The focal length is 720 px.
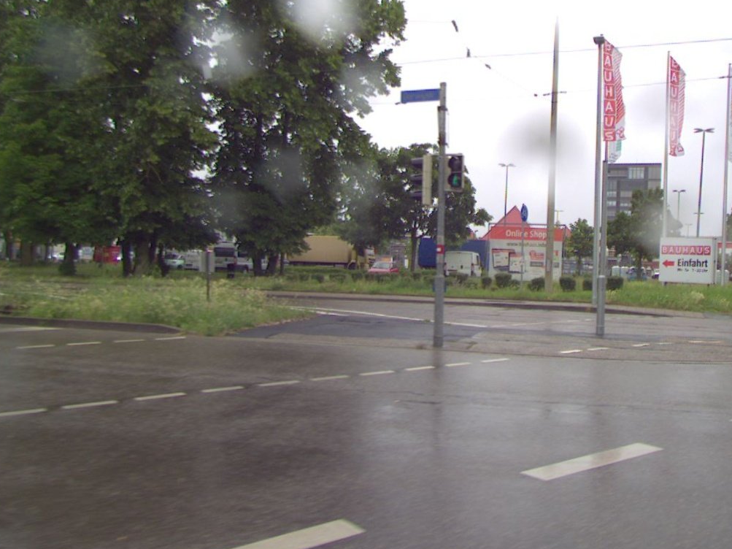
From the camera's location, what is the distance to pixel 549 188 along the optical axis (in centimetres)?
2635

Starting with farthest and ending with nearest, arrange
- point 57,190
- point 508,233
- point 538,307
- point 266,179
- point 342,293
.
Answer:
point 266,179 > point 57,190 > point 508,233 > point 342,293 > point 538,307

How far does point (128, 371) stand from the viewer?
9.38 m

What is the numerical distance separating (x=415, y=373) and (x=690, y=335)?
26.8ft

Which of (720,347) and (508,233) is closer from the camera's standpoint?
(720,347)

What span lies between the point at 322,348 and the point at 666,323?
10.4 metres

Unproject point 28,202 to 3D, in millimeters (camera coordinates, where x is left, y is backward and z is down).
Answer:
(15951, -35861, -3321)

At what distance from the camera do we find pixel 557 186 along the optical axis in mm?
26364

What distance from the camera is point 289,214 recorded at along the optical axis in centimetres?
4144

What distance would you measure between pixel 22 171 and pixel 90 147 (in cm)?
324

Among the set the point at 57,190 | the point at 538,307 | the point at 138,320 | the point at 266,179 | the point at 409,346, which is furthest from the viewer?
the point at 266,179

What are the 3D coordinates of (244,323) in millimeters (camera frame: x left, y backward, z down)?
(2368, -14526, 914)

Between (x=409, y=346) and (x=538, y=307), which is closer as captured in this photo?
(x=409, y=346)

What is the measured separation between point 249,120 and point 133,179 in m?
8.10

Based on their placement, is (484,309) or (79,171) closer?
(484,309)

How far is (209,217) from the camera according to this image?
42.9 m

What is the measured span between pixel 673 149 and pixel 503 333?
85.9 ft

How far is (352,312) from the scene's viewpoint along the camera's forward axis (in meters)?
19.3

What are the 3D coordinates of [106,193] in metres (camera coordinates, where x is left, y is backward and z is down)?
(12.37, -35.96, -3.78)

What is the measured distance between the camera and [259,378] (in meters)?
8.94

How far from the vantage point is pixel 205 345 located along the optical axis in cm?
1177

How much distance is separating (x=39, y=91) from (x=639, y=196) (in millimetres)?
43660

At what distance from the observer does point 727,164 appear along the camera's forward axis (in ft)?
121
